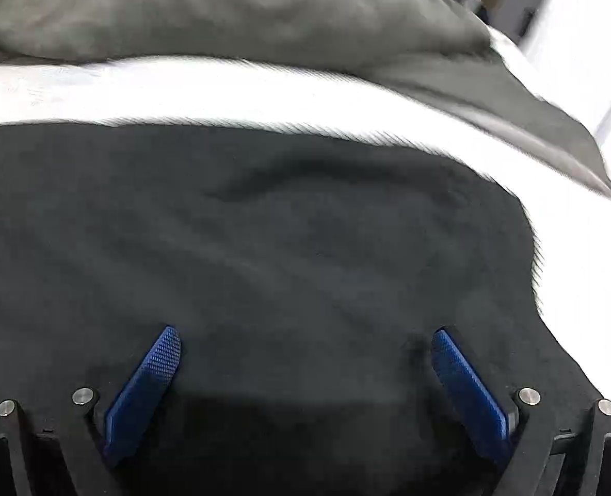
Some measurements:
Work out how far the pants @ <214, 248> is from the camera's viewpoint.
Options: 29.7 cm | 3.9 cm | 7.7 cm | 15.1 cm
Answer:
15.1 cm
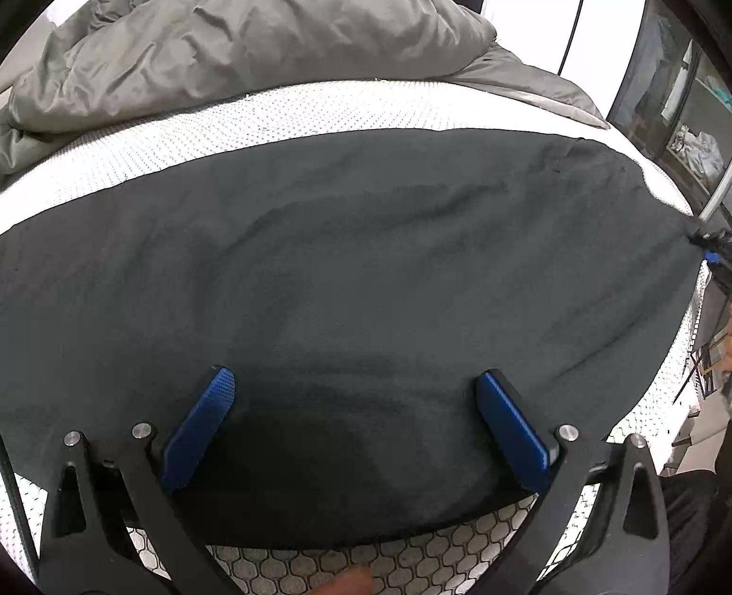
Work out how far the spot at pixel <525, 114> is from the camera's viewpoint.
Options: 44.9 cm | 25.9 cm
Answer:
44.9 cm
